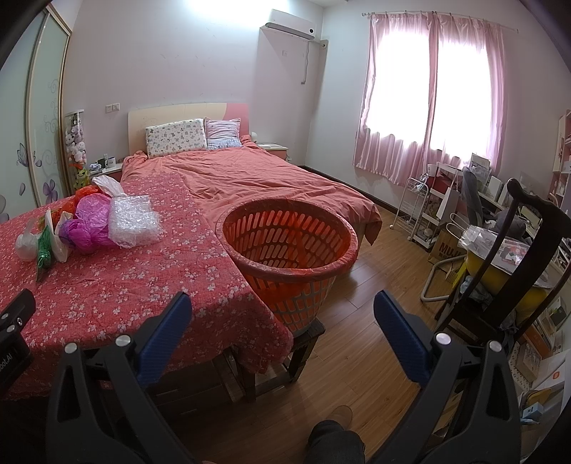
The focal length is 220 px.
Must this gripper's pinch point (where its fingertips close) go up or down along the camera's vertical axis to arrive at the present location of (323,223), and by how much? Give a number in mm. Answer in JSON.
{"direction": "up", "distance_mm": 61}

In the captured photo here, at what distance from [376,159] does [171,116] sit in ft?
8.051

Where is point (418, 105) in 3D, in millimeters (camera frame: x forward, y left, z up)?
(1730, -1433, 1371)

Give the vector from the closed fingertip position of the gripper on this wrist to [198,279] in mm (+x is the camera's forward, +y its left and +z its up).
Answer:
(140, 113, -23)

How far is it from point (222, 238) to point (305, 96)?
3.316 meters

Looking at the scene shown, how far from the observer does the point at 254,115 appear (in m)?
2.651

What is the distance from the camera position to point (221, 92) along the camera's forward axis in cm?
223.3

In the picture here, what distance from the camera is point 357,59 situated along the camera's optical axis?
2136mm

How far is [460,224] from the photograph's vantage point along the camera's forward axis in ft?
4.519

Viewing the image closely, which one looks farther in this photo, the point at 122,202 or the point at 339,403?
the point at 339,403

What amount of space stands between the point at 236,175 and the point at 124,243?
129.6 cm

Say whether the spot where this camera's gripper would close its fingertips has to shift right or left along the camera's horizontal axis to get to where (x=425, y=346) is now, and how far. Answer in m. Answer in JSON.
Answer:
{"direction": "right", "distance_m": 0.051}

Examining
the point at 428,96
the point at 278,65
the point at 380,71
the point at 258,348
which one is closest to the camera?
the point at 258,348

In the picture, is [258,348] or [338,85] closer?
[258,348]

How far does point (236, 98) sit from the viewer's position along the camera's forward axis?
93.65 inches

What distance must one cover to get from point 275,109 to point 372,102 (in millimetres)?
1343

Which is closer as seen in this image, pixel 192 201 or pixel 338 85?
pixel 192 201

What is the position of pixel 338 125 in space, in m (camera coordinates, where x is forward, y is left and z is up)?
(2.772, -0.757, 1.536)

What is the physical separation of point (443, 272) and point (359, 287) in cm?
86.6

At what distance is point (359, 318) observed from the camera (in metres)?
1.116

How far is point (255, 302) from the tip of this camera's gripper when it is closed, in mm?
150

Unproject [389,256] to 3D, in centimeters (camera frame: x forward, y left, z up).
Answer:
(166.0, -86.1, -18.2)

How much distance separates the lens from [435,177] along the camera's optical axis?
1.555 metres

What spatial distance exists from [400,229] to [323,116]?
2016 mm

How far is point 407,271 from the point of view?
149.9 cm

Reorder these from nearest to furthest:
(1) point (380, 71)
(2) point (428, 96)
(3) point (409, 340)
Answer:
(3) point (409, 340), (2) point (428, 96), (1) point (380, 71)

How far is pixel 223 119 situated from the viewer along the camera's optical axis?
92.13 inches
